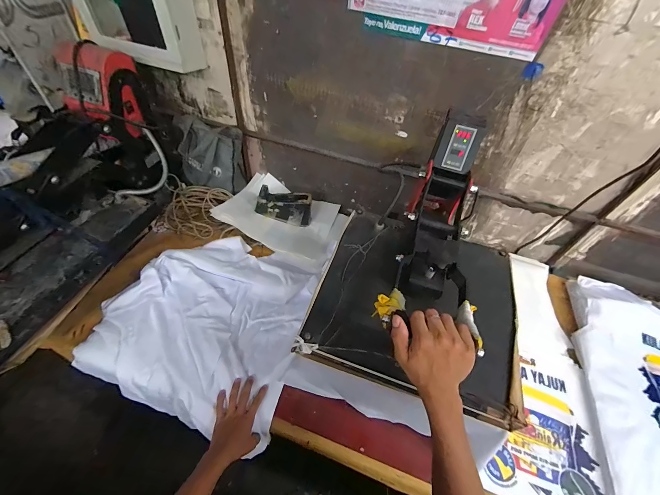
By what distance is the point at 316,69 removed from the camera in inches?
32.37

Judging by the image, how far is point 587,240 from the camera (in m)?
0.934

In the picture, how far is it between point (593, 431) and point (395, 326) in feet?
2.264

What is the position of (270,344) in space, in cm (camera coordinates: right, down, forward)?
(-16.1, 26.1, 76.6)

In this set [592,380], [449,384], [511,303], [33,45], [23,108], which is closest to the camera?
[449,384]

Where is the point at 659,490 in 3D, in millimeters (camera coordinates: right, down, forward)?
(705, 520, 610)

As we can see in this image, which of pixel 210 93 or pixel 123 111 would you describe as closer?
pixel 123 111

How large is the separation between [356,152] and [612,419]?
98.7 centimetres

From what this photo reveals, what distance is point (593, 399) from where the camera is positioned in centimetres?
70.9

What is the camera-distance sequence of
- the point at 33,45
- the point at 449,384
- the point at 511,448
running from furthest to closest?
the point at 33,45 > the point at 511,448 > the point at 449,384

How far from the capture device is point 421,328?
0.390m

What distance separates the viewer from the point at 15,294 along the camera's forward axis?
653mm

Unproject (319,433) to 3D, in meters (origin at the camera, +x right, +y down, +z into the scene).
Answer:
(-0.024, 0.434, 0.664)

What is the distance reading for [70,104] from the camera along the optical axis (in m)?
0.760

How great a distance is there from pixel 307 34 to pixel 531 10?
0.518 m

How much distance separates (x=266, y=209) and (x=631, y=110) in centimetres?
103.1

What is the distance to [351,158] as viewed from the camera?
1.006m

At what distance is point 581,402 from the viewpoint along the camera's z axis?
0.724 metres

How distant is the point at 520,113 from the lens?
74.3 cm

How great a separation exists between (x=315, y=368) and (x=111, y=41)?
108.9 cm

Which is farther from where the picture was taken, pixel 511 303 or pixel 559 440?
pixel 559 440

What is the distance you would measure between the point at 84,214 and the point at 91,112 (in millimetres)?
285

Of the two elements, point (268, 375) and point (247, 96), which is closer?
point (268, 375)
